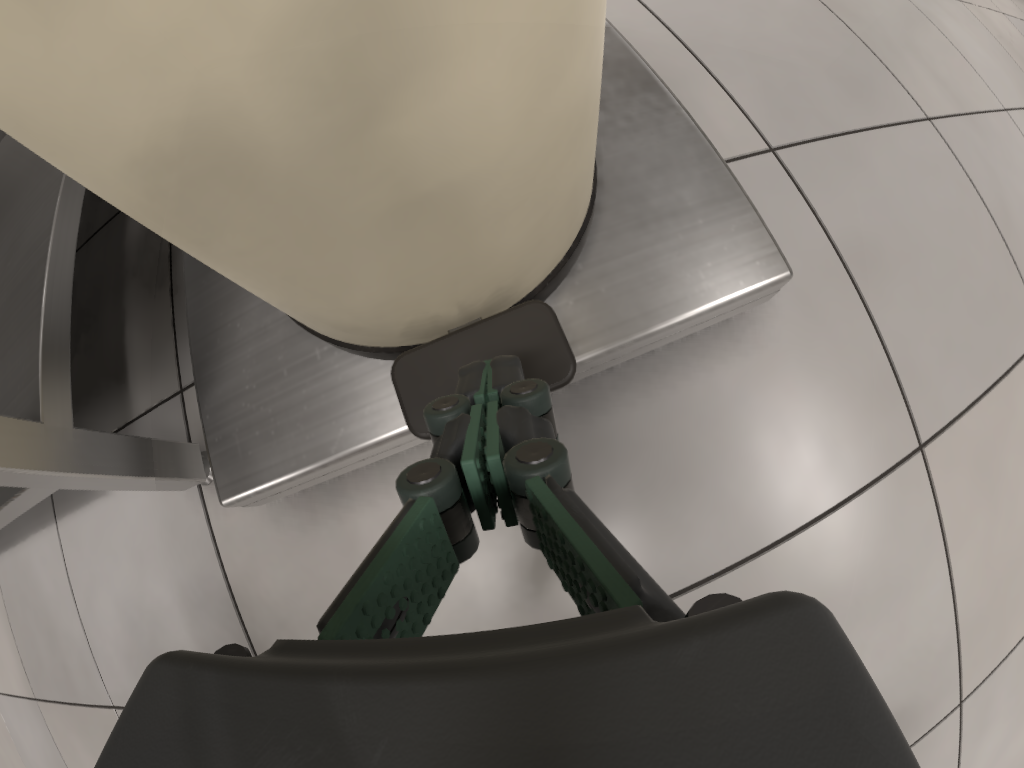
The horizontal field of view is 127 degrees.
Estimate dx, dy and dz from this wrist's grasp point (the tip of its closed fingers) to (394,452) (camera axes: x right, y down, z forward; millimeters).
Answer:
(-79, 42, 155)

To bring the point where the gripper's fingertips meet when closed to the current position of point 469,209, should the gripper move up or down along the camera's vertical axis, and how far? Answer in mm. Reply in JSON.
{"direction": "up", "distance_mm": 69}

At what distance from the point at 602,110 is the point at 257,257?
0.288m

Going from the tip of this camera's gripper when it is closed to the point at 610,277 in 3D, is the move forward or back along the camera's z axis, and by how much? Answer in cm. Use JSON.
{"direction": "forward", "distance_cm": 11.4}

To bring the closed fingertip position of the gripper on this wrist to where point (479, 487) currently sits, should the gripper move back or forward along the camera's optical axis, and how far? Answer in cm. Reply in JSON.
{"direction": "back", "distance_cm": 5.3}

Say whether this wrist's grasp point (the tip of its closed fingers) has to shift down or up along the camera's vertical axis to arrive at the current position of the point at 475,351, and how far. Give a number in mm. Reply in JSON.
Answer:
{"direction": "up", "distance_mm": 25}

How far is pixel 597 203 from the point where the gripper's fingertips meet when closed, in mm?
193

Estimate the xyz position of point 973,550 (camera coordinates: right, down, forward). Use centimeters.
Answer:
(47.7, 17.2, 28.0)

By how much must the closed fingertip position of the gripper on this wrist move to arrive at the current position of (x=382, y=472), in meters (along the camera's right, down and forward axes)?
(-0.098, 0.063, 0.187)

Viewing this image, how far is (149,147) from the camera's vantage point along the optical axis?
7.5 cm

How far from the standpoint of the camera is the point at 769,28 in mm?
411

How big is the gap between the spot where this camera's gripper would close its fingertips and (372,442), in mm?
141

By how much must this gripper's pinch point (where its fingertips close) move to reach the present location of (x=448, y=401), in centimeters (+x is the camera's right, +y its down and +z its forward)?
(-1.4, -0.2, -2.2)

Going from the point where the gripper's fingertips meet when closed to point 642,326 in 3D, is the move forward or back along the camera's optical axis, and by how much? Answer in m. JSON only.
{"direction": "forward", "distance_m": 0.106}

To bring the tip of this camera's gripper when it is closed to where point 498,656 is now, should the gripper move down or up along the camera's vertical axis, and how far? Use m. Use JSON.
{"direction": "down", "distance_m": 0.021}

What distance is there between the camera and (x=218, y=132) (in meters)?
0.079

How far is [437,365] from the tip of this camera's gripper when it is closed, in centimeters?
7.8

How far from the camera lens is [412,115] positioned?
100mm

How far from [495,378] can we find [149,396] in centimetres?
46.1

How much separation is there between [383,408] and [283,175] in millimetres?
197
